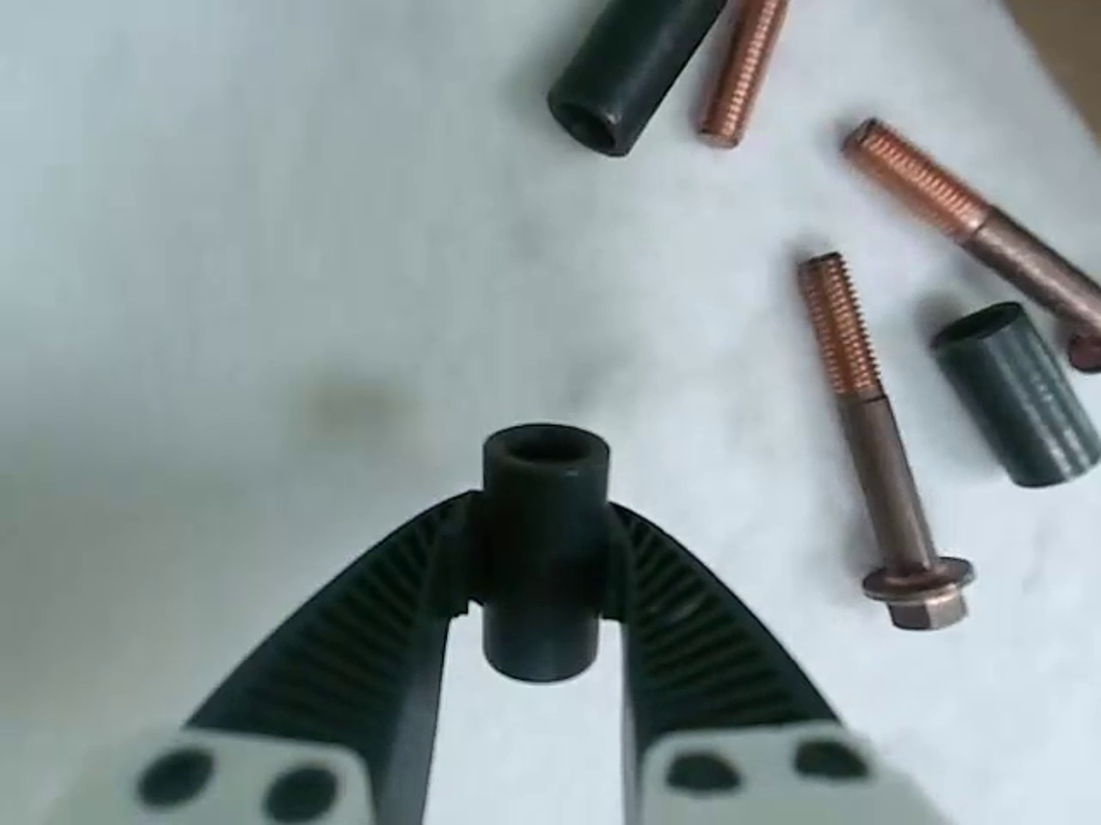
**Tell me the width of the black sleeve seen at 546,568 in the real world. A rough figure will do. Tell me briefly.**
Maybe 0.02 meters.

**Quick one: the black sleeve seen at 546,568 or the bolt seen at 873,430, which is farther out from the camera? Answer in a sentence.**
The bolt is more distant.

